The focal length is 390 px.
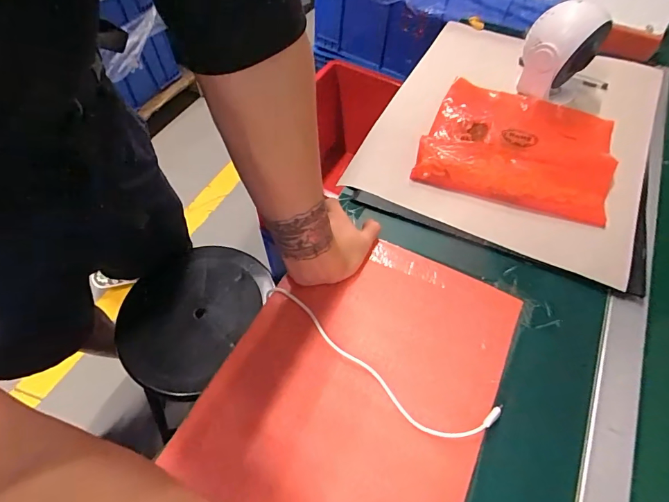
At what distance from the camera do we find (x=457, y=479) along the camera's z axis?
34.7 cm

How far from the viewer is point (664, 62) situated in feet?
2.23

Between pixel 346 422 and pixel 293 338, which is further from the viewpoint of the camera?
pixel 293 338

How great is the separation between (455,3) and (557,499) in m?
0.84

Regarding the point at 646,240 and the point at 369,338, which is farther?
the point at 646,240

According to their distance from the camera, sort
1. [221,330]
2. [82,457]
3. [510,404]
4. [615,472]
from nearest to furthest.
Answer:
[82,457] < [615,472] < [510,404] < [221,330]

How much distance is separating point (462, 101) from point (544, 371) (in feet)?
1.34

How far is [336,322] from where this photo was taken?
0.43m

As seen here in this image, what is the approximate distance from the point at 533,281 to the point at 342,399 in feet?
0.84

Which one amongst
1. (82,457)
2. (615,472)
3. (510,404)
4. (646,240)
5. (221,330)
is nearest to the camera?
(82,457)

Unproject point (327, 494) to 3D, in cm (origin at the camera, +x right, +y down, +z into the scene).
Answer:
(-0.6, 21.0, 33.9)

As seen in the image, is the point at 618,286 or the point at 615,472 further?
the point at 618,286

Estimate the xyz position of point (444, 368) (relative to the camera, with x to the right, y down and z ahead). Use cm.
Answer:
(11.3, 12.1, 40.5)

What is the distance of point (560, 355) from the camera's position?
0.42 meters

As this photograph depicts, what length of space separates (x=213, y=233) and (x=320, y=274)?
1.08 metres

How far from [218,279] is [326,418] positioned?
513 mm

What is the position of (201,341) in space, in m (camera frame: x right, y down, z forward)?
(-0.257, 0.174, 0.757)

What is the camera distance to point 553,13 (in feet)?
1.88

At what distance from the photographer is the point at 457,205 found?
1.748ft

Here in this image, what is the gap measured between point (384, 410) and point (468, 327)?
129 mm

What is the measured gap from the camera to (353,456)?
0.35 meters

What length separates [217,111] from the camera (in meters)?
0.28

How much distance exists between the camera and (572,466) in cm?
36.5
